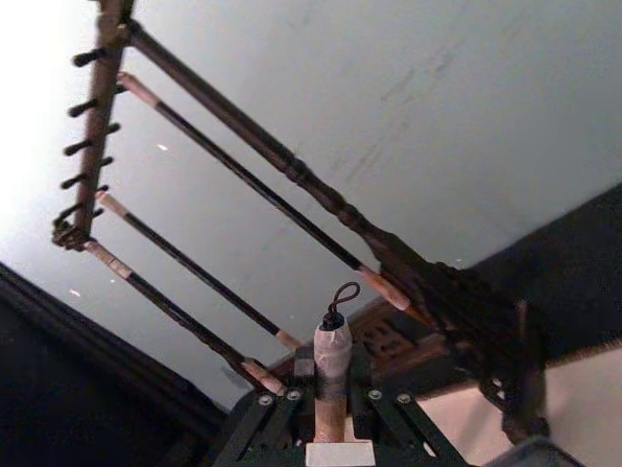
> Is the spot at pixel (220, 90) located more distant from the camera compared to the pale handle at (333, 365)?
yes
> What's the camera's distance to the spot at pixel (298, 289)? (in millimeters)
595 mm from the camera.
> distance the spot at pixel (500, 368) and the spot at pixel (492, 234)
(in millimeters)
It's about 190 mm.
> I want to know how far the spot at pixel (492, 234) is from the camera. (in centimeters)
Around 40.2 cm.
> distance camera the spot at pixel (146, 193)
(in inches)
That's 23.3 in.
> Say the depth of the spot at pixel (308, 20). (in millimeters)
About 342 mm from the camera.
